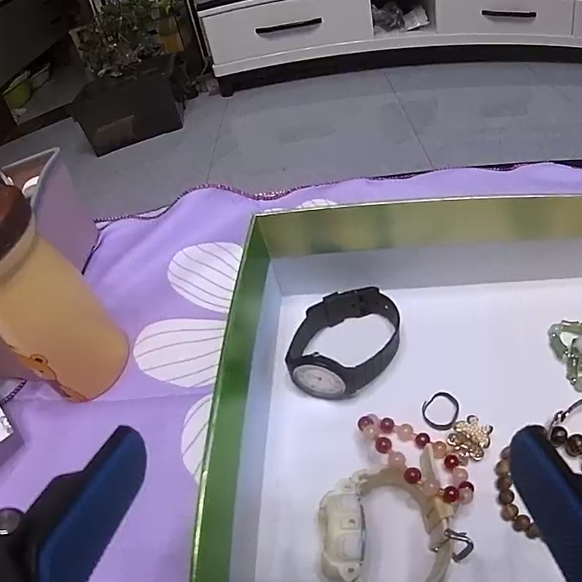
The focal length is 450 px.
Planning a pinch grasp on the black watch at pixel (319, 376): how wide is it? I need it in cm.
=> About 8 cm.
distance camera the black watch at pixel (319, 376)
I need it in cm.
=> I'd say 23 cm.
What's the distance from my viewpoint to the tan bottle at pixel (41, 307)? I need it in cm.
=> Estimated at 22 cm.
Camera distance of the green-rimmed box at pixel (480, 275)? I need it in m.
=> About 0.28 m.
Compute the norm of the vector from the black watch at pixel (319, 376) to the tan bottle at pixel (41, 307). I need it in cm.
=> Roughly 16 cm.
